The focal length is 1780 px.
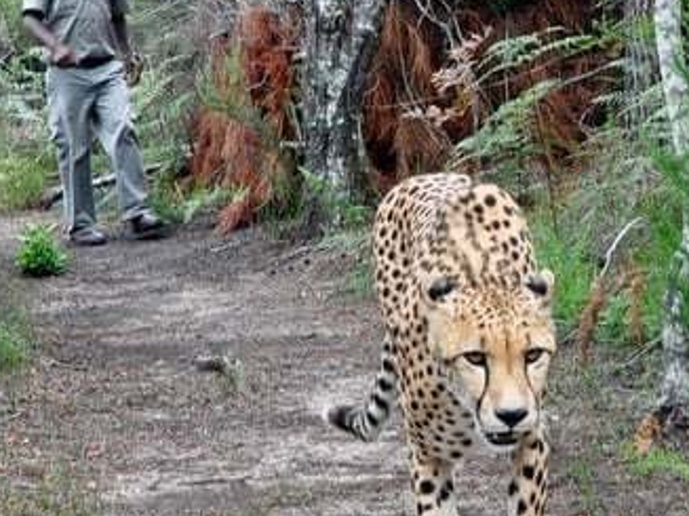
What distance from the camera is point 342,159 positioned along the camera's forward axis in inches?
527

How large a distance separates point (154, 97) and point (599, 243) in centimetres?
818

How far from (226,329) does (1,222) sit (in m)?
6.65

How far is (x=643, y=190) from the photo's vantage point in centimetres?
909

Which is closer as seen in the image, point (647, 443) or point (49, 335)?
point (647, 443)

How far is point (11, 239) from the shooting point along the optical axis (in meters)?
15.5

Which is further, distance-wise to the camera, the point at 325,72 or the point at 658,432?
the point at 325,72

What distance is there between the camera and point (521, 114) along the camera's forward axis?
36.7 feet

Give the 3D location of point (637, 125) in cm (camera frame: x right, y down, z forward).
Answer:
(157, -71, 943)

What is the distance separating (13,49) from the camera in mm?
21754

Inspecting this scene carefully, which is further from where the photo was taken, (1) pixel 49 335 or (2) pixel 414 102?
(2) pixel 414 102

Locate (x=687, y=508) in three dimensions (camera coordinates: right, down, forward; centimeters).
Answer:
(133, 97, 682)

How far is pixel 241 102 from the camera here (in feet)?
48.4

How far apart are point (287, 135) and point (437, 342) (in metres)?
8.99

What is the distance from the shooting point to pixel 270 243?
1392cm

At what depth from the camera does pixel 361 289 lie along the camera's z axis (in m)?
11.8

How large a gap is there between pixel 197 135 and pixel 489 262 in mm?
10452

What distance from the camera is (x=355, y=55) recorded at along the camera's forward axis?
13.2 meters

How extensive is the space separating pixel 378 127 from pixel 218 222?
1.97m

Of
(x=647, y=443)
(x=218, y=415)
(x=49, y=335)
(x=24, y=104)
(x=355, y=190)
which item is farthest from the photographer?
(x=24, y=104)

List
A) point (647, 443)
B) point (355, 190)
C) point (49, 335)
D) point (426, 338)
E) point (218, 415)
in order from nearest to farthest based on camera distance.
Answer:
point (426, 338)
point (647, 443)
point (218, 415)
point (49, 335)
point (355, 190)

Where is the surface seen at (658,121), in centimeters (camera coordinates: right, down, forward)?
(156, -68, 877)

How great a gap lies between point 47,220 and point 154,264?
377 centimetres
